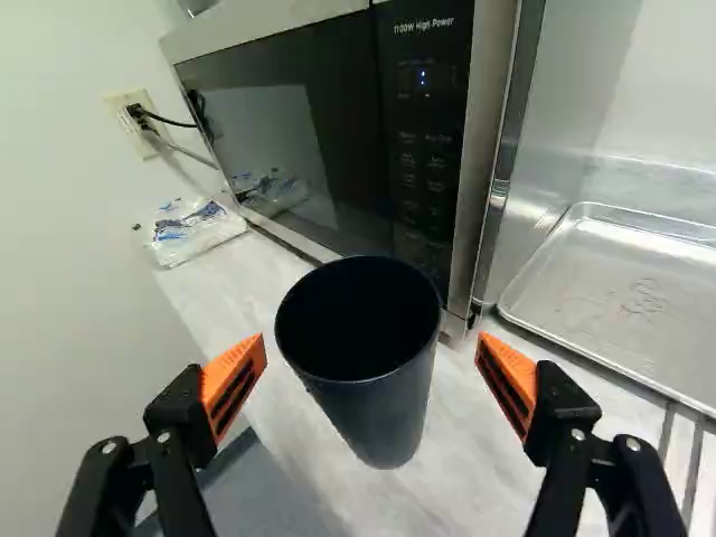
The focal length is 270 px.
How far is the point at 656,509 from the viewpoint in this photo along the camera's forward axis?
0.250 ft

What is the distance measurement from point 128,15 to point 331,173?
0.56 meters

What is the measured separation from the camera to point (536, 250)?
1.202ft

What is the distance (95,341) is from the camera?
597 millimetres

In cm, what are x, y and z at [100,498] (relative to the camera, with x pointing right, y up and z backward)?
(-8.7, -7.1, -8.1)

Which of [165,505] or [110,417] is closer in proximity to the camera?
[165,505]

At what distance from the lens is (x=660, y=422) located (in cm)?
20.9

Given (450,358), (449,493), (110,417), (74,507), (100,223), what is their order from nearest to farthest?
(74,507) → (449,493) → (450,358) → (100,223) → (110,417)

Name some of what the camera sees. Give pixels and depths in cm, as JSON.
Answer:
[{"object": "dark cup", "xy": [386, 418], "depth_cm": 14.3}, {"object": "metal tray", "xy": [638, 298], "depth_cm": 30.6}, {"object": "microwave", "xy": [324, 145], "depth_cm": 25.2}, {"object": "plastic packet", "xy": [191, 228], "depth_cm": 50.5}]

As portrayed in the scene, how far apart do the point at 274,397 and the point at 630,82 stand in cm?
63.5

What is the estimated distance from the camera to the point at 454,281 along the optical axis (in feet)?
0.76

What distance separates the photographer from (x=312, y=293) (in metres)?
0.17

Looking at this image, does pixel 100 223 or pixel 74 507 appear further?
pixel 100 223

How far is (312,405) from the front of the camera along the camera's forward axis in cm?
26.8

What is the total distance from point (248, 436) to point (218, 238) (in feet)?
2.62

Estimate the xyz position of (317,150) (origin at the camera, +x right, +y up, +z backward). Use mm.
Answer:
(-50, 129, -263)

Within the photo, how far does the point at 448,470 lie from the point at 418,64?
28.7 cm

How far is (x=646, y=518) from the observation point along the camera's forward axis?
0.07 meters
